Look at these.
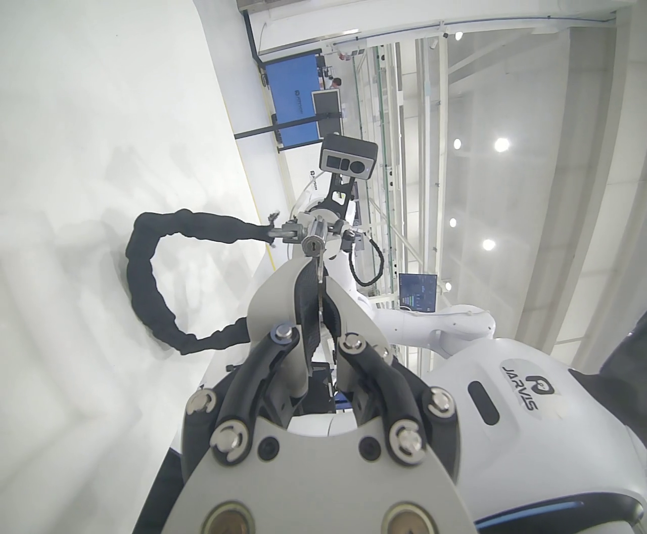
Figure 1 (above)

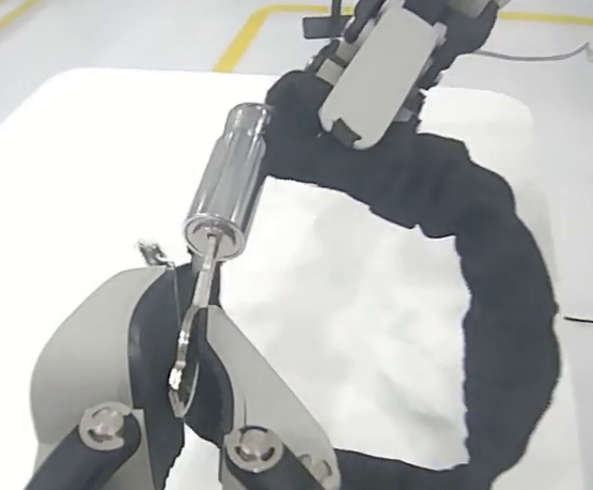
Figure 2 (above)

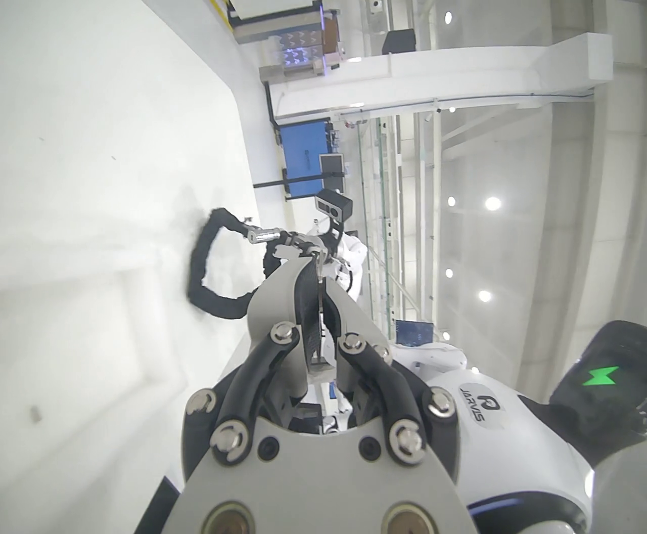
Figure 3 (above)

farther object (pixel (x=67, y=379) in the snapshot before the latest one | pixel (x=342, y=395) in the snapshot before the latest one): pixel (x=342, y=395) in the snapshot before the latest one
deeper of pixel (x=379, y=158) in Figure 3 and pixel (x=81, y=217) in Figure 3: pixel (x=379, y=158) in Figure 3
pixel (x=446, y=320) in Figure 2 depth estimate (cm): 37
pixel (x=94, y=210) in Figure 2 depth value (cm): 45
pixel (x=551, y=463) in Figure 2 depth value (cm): 30
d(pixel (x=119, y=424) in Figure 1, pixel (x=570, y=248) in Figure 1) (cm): 511
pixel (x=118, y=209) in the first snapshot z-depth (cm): 24
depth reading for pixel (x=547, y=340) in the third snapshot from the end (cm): 372
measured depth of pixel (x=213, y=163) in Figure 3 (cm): 51
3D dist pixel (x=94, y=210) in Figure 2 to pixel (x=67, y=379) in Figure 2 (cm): 39
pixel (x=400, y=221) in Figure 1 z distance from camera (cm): 514
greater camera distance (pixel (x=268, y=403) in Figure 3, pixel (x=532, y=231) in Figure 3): pixel (x=532, y=231) in Figure 3
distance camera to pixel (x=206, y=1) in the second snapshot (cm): 272
